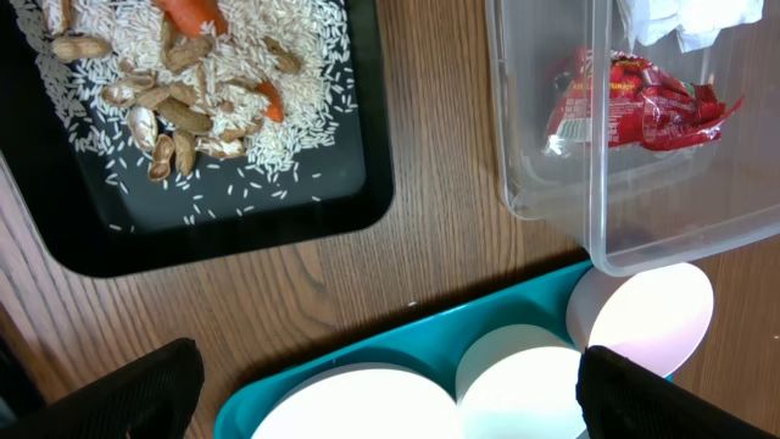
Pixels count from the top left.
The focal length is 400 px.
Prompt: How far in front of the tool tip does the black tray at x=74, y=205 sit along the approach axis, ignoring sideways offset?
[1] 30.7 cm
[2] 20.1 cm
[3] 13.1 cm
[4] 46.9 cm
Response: [3]

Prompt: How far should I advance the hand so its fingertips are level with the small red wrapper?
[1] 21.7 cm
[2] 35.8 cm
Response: [1]

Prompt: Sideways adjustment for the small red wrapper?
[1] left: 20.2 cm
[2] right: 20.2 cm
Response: [2]

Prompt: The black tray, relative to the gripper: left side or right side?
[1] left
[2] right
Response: [1]

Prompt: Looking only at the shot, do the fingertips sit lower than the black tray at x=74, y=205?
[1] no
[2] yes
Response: [2]

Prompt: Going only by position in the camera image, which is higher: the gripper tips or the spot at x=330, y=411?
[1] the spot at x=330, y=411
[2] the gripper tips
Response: [2]

